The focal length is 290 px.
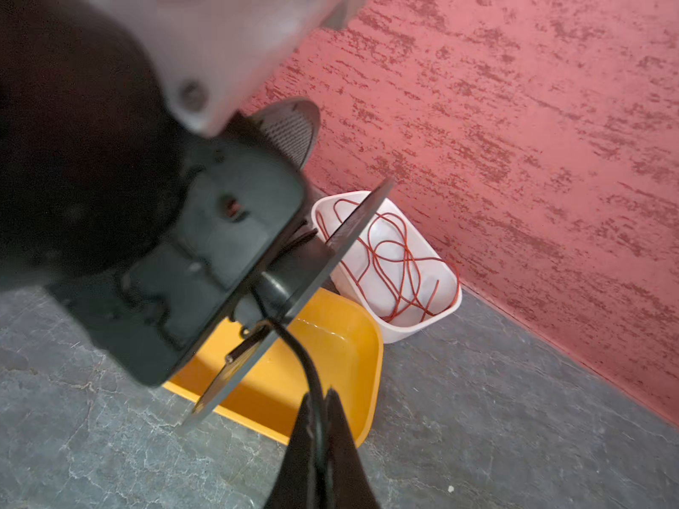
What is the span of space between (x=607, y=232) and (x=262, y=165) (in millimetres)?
492

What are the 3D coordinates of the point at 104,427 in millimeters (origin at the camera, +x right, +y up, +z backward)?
(-240, -165, -275)

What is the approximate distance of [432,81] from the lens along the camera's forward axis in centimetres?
40.7

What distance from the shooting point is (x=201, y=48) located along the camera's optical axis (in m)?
0.057

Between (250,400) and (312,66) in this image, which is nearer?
(250,400)

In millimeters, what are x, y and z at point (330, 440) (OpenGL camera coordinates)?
(-3, -44, -73)

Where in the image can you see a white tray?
[414, 325]

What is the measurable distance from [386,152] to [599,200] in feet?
0.943

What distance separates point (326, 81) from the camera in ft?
1.605

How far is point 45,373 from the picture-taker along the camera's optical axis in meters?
0.286

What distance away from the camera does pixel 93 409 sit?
0.922 feet

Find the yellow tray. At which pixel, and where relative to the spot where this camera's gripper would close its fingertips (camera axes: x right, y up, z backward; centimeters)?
(357,352), offset (3.1, -7.3, -28.9)

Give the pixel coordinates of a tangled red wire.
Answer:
[393,264]

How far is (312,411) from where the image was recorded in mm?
81

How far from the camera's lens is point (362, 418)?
0.977 ft

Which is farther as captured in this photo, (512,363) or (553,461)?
(512,363)

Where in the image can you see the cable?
[300,352]

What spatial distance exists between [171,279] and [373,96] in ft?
1.545

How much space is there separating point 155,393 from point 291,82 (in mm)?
515

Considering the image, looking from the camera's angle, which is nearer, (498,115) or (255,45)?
(255,45)

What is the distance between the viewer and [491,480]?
0.351 meters
